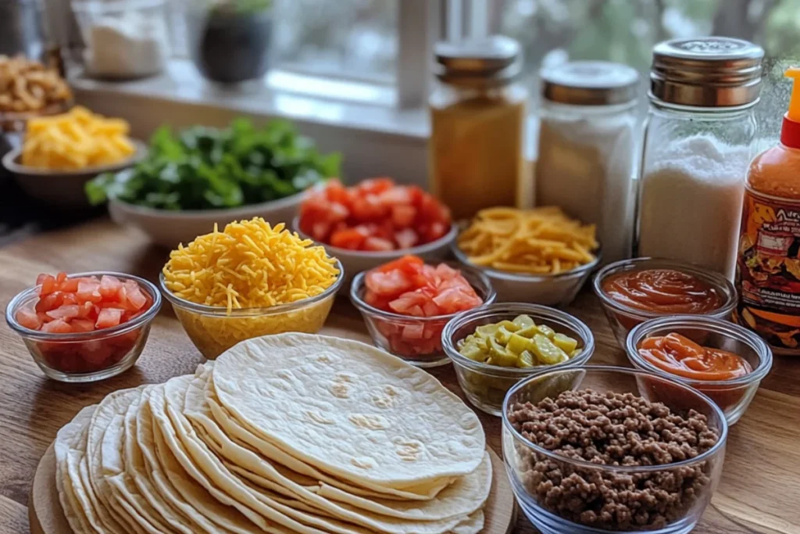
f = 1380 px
Guess the length of the bowl of shredded cheese curl @ (x=250, y=284).
[1] 0.029 m
[2] 0.111 m
[3] 0.057 m
[2]

How long is the glass shaker jar @ (x=698, y=149)?
[1] 0.256 m
[2] 0.145 m
[2]

Does the glass shaker jar @ (x=698, y=149) fit in 0.04 m of space side to side?
[1] Yes
[2] No
[2]

